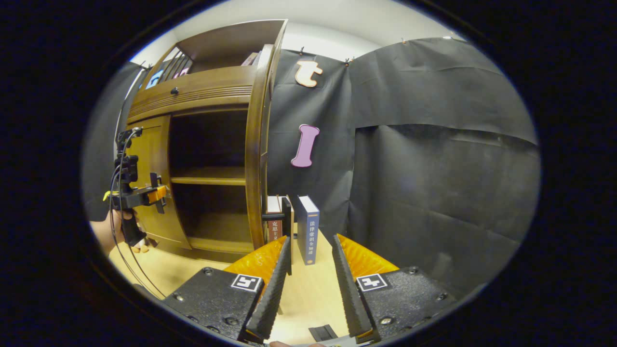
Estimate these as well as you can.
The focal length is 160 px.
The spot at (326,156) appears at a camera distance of 1.082 meters.
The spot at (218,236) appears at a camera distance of 0.497 meters.
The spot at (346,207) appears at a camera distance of 1.176 meters.
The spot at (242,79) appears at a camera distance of 0.307 meters.
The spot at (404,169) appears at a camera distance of 0.605 meters.
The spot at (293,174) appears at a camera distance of 1.048 meters.
